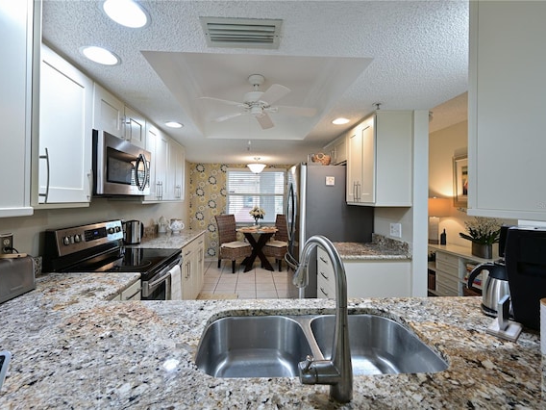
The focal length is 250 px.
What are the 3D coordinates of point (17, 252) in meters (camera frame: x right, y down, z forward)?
(-1.45, 0.27, 1.37)

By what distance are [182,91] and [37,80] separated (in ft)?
4.37

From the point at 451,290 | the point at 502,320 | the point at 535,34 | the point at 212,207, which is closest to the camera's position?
the point at 535,34

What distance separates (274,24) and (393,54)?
737mm

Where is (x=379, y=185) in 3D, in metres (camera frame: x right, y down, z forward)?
(1.00, -0.19, 2.41)

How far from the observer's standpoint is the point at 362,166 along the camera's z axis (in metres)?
2.62

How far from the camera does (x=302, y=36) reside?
4.29 ft

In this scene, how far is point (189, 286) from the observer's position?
3009 mm

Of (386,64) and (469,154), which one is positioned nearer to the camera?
(469,154)

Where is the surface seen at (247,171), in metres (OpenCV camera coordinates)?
(-0.60, -0.77, 5.82)

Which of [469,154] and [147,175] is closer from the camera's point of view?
[469,154]

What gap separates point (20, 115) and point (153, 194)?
72.9 inches

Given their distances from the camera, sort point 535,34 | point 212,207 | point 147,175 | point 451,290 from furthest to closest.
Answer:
point 212,207 > point 451,290 > point 147,175 > point 535,34

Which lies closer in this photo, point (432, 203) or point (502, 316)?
point (502, 316)

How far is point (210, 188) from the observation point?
228 inches

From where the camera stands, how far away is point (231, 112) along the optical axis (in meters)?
3.18

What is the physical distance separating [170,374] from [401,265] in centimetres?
227

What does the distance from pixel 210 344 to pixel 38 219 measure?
4.77 feet

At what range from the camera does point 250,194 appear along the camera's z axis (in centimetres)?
586

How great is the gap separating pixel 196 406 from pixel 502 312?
1.04 m

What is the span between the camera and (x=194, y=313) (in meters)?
1.02

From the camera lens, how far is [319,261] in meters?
2.67

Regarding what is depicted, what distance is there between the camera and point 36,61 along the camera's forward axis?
1.04 m
